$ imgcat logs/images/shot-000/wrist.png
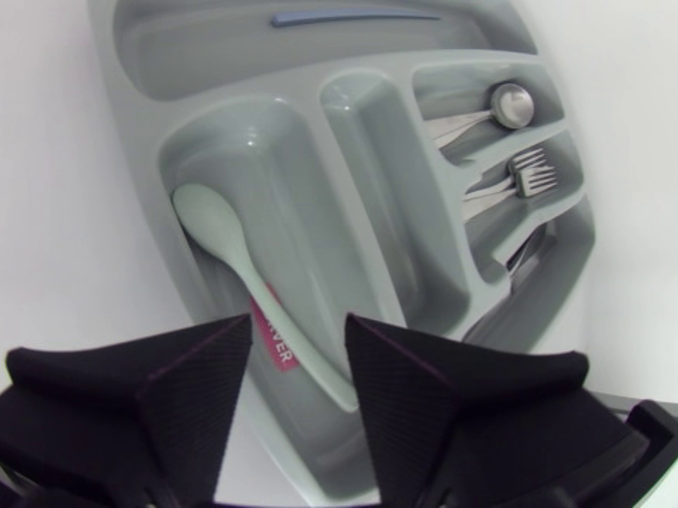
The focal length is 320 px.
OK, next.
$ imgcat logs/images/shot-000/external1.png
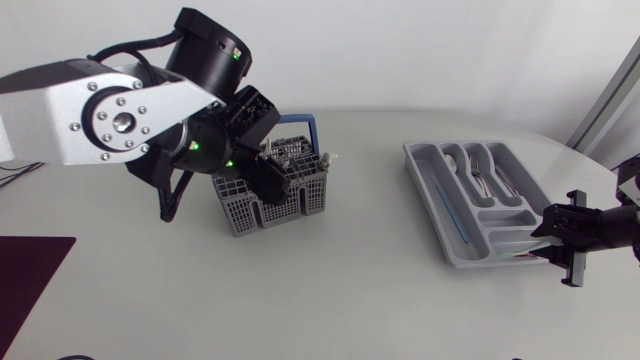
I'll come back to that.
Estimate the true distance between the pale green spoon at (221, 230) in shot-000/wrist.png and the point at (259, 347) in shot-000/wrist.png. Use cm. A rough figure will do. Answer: 6
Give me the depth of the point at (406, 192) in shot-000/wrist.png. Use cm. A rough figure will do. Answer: 16
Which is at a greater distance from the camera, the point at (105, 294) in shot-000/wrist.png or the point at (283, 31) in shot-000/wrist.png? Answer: point at (283, 31) in shot-000/wrist.png
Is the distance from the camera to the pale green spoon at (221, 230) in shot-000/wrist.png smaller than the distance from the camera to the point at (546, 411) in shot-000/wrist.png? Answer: nope
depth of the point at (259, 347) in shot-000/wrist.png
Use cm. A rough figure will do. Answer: 14
